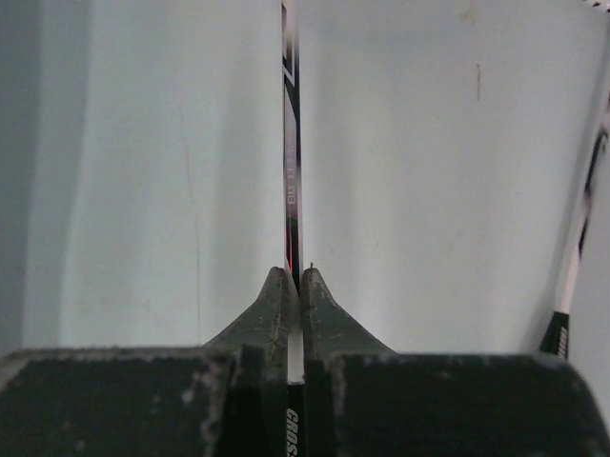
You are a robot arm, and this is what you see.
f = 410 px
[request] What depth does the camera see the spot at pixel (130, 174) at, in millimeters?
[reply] The camera is 269 millimeters from the spot at pixel (130, 174).
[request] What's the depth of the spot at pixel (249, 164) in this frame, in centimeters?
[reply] Around 27.4 centimeters.
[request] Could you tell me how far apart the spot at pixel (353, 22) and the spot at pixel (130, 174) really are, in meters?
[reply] Just about 0.182 meters.
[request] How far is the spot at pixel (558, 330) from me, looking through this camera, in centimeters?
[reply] I'd say 27.4 centimeters.
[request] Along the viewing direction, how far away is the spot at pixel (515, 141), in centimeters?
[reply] Its depth is about 28.6 centimeters.
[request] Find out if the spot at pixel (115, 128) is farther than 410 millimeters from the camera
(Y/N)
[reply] N
